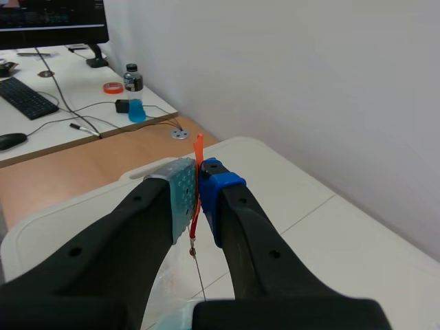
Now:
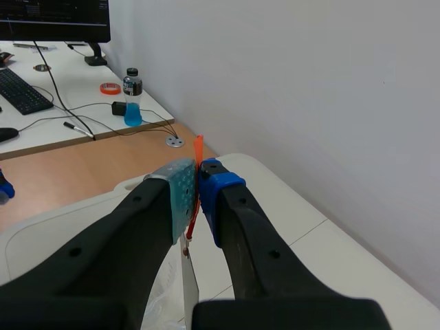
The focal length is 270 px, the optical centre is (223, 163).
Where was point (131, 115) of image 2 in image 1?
[135, 111]
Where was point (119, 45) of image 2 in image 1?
[118, 43]
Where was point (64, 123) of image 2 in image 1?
[71, 124]
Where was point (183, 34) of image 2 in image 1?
[178, 25]
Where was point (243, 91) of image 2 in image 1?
[242, 76]
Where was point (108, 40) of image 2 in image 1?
[107, 40]
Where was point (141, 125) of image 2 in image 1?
[145, 120]
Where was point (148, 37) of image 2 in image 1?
[145, 32]
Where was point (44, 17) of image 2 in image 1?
[42, 23]
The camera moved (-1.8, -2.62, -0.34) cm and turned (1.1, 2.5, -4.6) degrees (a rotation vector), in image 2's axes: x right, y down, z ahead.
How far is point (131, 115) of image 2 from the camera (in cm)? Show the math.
Same point in image 1: (135, 111)
Lens distortion: small
Corrected for the turn = (135, 111) rotated by (-1.1, -2.5, 4.6) degrees = (126, 108)
Parallax in y = 108 - 115 = -7 px, too small to triangulate
Depth ~ 105.9 cm
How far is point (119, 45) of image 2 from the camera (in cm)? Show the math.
Same point in image 1: (118, 43)
Lens distortion: small
Corrected for the turn = (118, 43) rotated by (-1.1, -2.5, 4.6) degrees = (115, 39)
Parallax in y = 39 - 45 = -6 px, too small to triangulate
Depth ~ 140.3 cm
